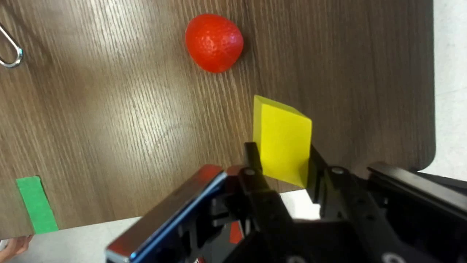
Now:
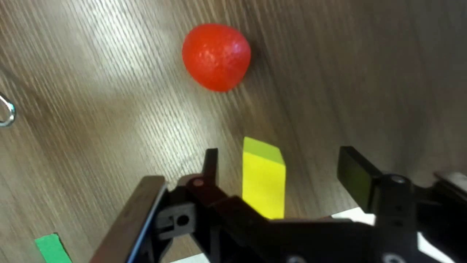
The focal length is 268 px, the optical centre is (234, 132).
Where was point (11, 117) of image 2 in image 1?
[18, 61]
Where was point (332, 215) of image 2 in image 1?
[286, 192]
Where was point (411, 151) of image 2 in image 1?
[355, 149]
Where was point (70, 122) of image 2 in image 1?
[70, 76]
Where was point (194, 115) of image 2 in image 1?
[185, 90]
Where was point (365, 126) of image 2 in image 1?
[323, 122]
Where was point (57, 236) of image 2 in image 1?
[39, 178]
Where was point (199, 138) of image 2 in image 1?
[185, 110]
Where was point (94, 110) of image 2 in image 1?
[95, 69]
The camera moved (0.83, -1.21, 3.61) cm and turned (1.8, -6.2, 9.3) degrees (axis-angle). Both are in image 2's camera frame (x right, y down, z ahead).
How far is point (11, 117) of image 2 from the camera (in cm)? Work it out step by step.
Match in image 1: (18, 61)
Lens distortion: small
Without the rotation = (18, 61) rotated by (-1.8, 6.2, -9.3) degrees = (56, 106)
Shift in x = 56 - 11 = 45 px
Pixels from centre = 56 - 234 = -178 px
Depth = (focal length * move right - pixels from centre * move ahead) / shift = (268 * 0.83 - (-178) * 3.61) / 45 = (222.44 - (-642.58)) / 45 = 865.02 / 45 = 19.2 cm
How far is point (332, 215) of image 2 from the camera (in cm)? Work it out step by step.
Match in image 1: (286, 192)
Lens distortion: small
Without the rotation = (286, 192) rotated by (-1.8, 6.2, -9.3) degrees = (327, 191)
Shift in y = 191 - 215 = -24 px
Pixels from centre = 191 - 132 = 59 px
Depth = (focal length * move down - pixels from centre * move ahead) / shift = (268 * (-1.21) - 59 * 3.61) / (-24) = (-324.28 - 212.99) / (-24) = -537.27 / (-24) = 22.4 cm
